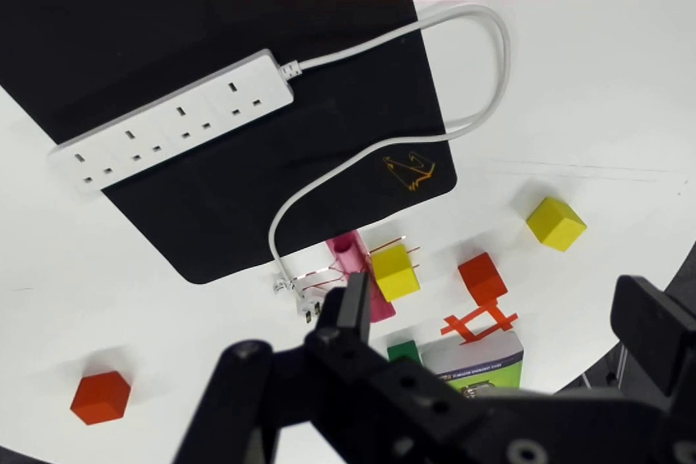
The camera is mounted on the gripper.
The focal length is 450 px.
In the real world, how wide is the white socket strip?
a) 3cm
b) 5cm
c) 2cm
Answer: b)
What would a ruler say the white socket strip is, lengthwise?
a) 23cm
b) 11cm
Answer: a)
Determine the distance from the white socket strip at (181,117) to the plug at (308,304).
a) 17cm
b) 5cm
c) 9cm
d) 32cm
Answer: d)
